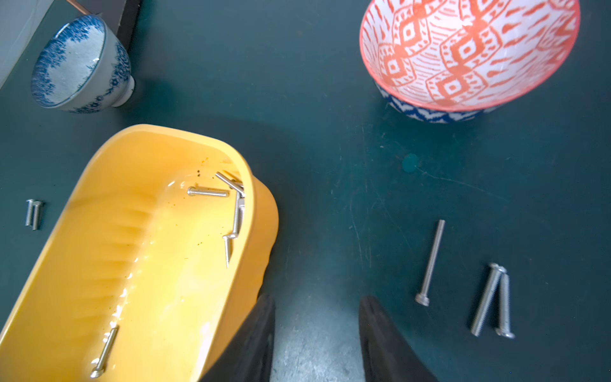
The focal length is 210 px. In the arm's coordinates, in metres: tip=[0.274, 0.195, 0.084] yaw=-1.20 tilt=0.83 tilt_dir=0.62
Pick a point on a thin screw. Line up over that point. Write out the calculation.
Thin screw: pixel (497, 269)
Spot straight below the gripper: (336, 292)
Gap right in the image ≈ 0.105 m
Gap up in the image ≈ 0.017 m
Image right, in the arm's axes = (cos(yaw), sin(yaw)) = (cos(-1.20), sin(-1.20)) = (0.362, -0.932)
Image up, in the arm's axes = (-sin(yaw), cos(yaw)) = (0.932, 0.362)
Move = gap right * image right + gap up * image up = 0.105 * (0.362, -0.932) + 0.017 * (0.932, 0.362) = (0.054, -0.092) m
Goal = tip + move = (0.274, 0.195) + (0.054, -0.092) = (0.328, 0.103) m
Length of the move = sqrt(0.054^2 + (-0.092)^2) = 0.107 m
Lined up before the move (within 0.02 m)? 0.107 >= 0.02, so no
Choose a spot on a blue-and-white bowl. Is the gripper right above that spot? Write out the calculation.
Blue-and-white bowl: pixel (62, 76)
Spot straight below the gripper: (336, 292)
Gap right in the image ≈ -0.345 m
Gap up in the image ≈ 0.232 m
Image right, in the arm's axes = (cos(yaw), sin(yaw)) = (cos(-1.20), sin(-1.20)) = (0.362, -0.932)
Image up, in the arm's axes = (-sin(yaw), cos(yaw)) = (0.932, 0.362)
Move = gap right * image right + gap up * image up = -0.345 * (0.362, -0.932) + 0.232 * (0.932, 0.362) = (0.091, 0.406) m
Goal = tip + move = (0.274, 0.195) + (0.091, 0.406) = (0.365, 0.601) m
Length of the move = sqrt(0.091^2 + 0.406^2) = 0.416 m
Lined up (within 0.02 m)? 0.416 >= 0.02, so no
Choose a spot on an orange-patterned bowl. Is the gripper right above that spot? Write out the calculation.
Orange-patterned bowl: pixel (455, 57)
Spot straight below the gripper: (336, 292)
Gap right in the image ≈ 0.106 m
Gap up in the image ≈ 0.170 m
Image right, in the arm's axes = (cos(yaw), sin(yaw)) = (cos(-1.20), sin(-1.20)) = (0.362, -0.932)
Image up, in the arm's axes = (-sin(yaw), cos(yaw)) = (0.932, 0.362)
Move = gap right * image right + gap up * image up = 0.106 * (0.362, -0.932) + 0.170 * (0.932, 0.362) = (0.197, -0.037) m
Goal = tip + move = (0.274, 0.195) + (0.197, -0.037) = (0.471, 0.158) m
Length of the move = sqrt(0.197^2 + (-0.037)^2) = 0.200 m
Lined up (within 0.02 m)? 0.200 >= 0.02, so no
